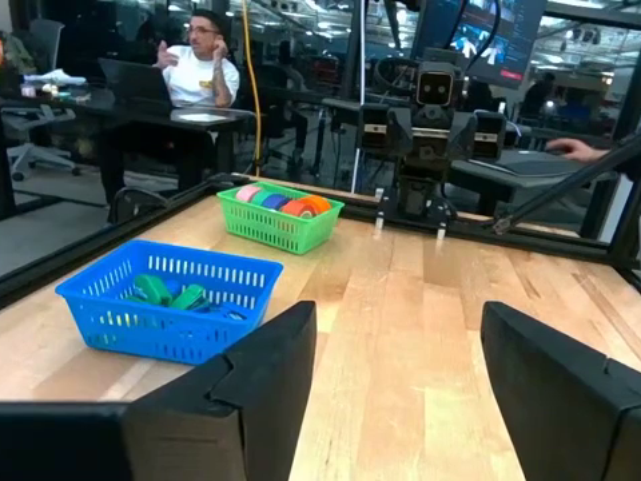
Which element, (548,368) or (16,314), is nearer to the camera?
(548,368)

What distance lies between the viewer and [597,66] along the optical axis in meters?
3.089

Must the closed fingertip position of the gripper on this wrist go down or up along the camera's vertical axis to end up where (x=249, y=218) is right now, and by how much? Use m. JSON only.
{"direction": "up", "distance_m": 0.050}

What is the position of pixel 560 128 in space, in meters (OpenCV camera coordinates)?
(1.905, -0.888, 3.282)

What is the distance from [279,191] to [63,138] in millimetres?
3530

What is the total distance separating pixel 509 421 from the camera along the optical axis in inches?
3.41

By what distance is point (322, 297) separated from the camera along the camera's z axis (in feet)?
1.606

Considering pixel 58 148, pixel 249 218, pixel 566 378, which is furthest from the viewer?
pixel 58 148

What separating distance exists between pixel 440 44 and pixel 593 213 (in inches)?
93.37

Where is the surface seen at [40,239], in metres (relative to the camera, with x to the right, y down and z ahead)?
(-1.492, -0.002, 2.434)

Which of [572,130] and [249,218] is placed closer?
[249,218]

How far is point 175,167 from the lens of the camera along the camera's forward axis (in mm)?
2394

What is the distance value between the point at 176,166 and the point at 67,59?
6.275ft

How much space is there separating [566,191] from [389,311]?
408 mm

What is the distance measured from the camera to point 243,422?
6.0 centimetres

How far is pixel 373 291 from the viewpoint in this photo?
1.681 ft

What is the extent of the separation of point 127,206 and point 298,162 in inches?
122.60

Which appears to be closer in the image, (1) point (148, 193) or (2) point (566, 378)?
(2) point (566, 378)

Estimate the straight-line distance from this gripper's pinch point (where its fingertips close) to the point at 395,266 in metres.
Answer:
0.492

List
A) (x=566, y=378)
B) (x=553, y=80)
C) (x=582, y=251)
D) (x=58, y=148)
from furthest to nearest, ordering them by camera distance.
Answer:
(x=58, y=148), (x=553, y=80), (x=582, y=251), (x=566, y=378)

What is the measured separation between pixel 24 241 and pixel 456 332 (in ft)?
8.478

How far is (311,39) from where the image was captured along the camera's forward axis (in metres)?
3.402

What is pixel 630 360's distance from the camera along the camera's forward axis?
0.429 meters

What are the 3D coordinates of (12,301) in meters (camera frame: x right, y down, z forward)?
(-0.280, 0.056, 0.416)

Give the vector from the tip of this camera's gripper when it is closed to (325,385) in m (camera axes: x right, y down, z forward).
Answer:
(-0.015, 0.098, 0.245)

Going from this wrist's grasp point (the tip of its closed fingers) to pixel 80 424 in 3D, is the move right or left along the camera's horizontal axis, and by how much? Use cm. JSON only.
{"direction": "left", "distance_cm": 3.9}

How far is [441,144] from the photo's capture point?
0.550m
